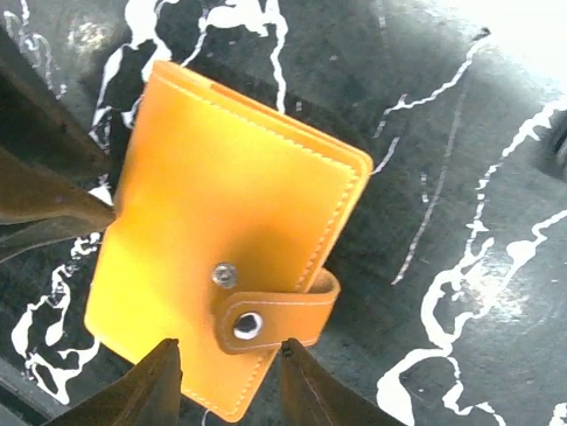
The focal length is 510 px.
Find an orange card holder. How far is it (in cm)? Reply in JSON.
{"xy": [242, 187], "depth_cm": 15.4}
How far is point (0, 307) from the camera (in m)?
0.24
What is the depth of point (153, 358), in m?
0.12
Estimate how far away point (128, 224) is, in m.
0.17
